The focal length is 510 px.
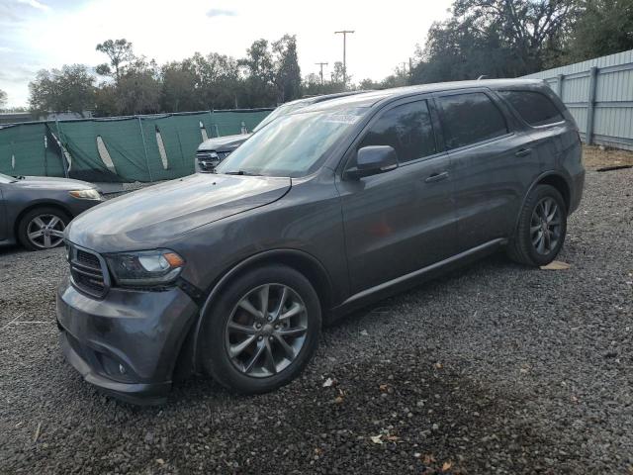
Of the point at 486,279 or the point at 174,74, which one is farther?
the point at 174,74

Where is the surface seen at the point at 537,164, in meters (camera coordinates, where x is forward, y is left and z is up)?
(4.70, -2.04, 0.67)

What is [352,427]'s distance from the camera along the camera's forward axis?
2779 mm

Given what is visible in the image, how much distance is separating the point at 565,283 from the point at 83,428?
3940mm

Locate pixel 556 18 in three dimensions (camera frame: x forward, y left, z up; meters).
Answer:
(46.22, -21.77, 19.88)

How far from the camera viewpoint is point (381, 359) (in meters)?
3.46

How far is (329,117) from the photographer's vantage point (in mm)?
3984

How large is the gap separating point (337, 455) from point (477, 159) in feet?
8.91

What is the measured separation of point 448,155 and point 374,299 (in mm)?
1341

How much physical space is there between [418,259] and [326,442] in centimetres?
168

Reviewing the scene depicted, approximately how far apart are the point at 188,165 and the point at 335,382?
12598mm

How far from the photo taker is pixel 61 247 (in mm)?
7438

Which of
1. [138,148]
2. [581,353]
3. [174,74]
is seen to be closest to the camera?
[581,353]

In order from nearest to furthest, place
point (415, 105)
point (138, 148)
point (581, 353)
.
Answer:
point (581, 353) < point (415, 105) < point (138, 148)

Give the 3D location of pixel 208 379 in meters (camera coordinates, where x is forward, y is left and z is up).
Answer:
(3.37, 0.72, -0.94)

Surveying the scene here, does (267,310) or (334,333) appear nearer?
(267,310)

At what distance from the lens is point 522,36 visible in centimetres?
4659

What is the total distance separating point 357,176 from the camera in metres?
3.49

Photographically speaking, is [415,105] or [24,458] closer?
[24,458]

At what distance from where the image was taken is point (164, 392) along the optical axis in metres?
2.83

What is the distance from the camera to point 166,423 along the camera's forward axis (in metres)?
2.94

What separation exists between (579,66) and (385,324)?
46.6 feet

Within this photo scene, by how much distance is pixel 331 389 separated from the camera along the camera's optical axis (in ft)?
10.3
